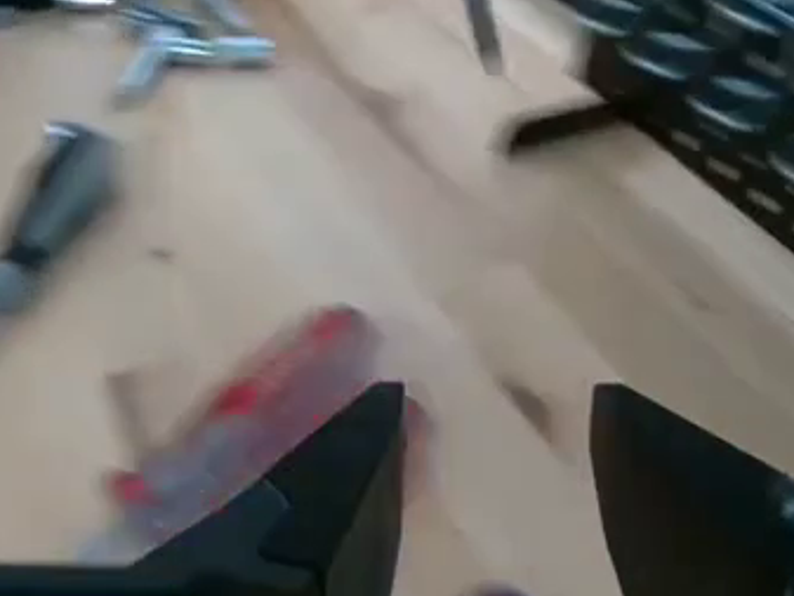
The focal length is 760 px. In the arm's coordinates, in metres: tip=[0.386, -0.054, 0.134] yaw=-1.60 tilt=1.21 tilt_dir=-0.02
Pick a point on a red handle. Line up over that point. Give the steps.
Red handle: pixel (239, 427)
Where the gripper would land: below the image
Error right in the image: about -0.074 m
Error up in the image: about 0.079 m
Image right, in the arm's axes = (cos(yaw), sin(yaw)) = (cos(-1.60), sin(-1.60)) = (-0.029, -1.000)
Image up, in the arm's axes = (-sin(yaw), cos(yaw)) = (1.000, -0.029)
Move = error right * image right + error up * image up = -0.074 * (-0.029, -1.000) + 0.079 * (1.000, -0.029) = (0.081, 0.072) m
New position = tip + move = (0.386, -0.054) + (0.081, 0.072) = (0.467, 0.018) m
Length of the move = sqrt(0.081^2 + 0.072^2) = 0.108 m
Lined up already (within 0.02 m)? 0.108 >= 0.02, so no
